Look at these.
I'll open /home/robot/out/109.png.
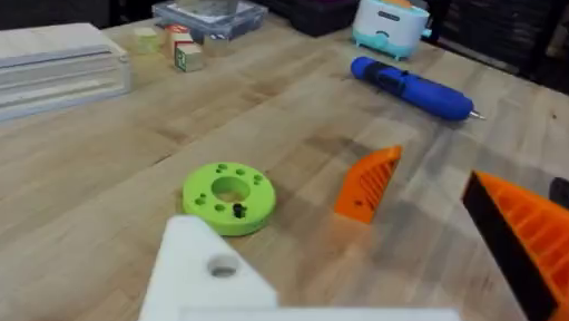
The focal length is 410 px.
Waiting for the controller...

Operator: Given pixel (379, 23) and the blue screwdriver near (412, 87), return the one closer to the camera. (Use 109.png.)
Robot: The blue screwdriver near (412, 87) is closer to the camera.
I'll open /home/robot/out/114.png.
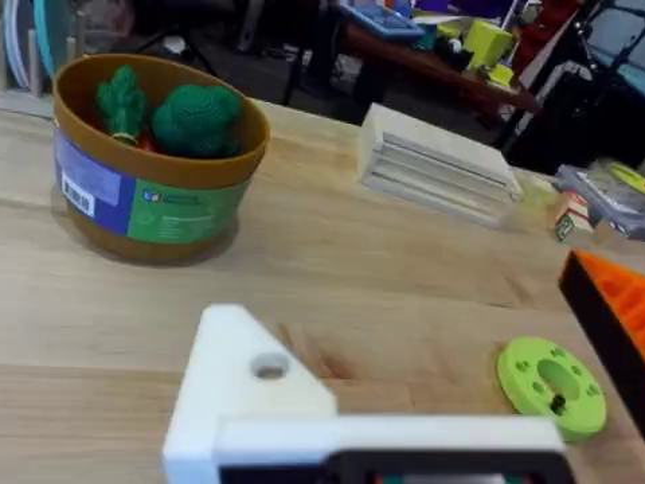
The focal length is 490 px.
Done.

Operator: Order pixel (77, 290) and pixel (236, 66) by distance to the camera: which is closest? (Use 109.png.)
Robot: I'd say pixel (77, 290).
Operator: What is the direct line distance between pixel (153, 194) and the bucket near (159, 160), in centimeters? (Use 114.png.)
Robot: approx 2.6 cm
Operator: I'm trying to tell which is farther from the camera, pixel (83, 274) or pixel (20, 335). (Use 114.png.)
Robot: That would be pixel (83, 274).
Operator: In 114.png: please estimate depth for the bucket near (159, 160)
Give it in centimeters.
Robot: About 28.9 cm from the camera.
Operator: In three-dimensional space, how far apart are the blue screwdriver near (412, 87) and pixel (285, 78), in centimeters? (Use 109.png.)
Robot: About 20.0 cm.
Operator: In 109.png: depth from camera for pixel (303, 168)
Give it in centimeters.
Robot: It's roughly 46.9 cm from the lens.
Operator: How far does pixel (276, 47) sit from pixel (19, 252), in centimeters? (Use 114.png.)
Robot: Around 328.0 cm.
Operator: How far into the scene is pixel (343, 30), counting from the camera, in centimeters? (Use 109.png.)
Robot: I'd estimate 89.7 cm.
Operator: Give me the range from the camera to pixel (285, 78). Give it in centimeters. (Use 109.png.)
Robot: 65.1 cm or so.
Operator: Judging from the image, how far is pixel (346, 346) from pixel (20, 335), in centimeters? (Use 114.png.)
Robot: 20.6 cm or so.
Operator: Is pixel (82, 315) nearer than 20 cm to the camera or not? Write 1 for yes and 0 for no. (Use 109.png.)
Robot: 0
